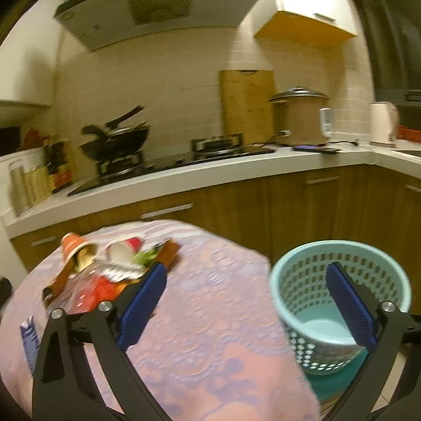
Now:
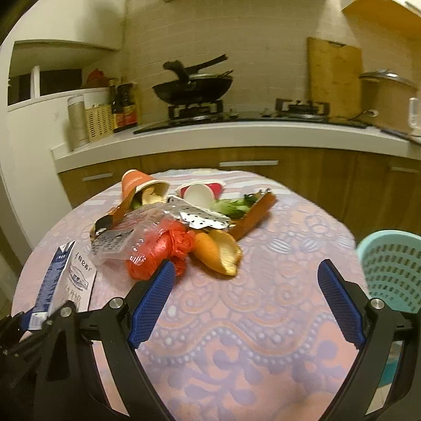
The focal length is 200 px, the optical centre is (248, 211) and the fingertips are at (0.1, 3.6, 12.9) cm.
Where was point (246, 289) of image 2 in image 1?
[163, 325]
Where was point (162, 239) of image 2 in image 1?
[93, 294]
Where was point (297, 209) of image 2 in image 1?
[205, 247]
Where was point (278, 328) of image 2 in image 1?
[190, 352]
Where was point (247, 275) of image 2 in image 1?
[163, 313]
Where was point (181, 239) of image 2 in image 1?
[105, 292]
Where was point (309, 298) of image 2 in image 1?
[214, 325]
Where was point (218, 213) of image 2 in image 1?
[137, 264]
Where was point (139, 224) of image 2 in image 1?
[75, 284]
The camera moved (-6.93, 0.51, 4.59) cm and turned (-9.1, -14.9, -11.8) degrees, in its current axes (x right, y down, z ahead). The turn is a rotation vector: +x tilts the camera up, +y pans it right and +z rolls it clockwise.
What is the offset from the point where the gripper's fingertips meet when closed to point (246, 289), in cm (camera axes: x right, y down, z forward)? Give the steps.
Match in image 1: (163, 325)
Lens distortion: too large to triangulate
Estimated depth ≈ 20.0 cm
Right of the camera ≈ -0.2 cm
Down from the camera ≈ 8.3 cm
Offset = (right, down, depth) - fingertips = (-0.2, 8.3, 20.0) - (0.1, 3.6, 12.9) = (-0.3, 4.7, 7.1) cm
Between the fingers? no
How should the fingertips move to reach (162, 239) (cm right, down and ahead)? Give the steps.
Match in image 1: (93, 294)
Lens distortion: too large to triangulate
Estimated depth ≈ 18.9 cm
Right of the camera ≈ -8.7 cm
Down from the camera ≈ 2.9 cm
Offset = (right, down, depth) - fingertips = (-8.7, 2.9, 18.9) - (0.1, 3.6, 12.9) = (-8.8, -0.7, 6.0) cm
Between the fingers? no
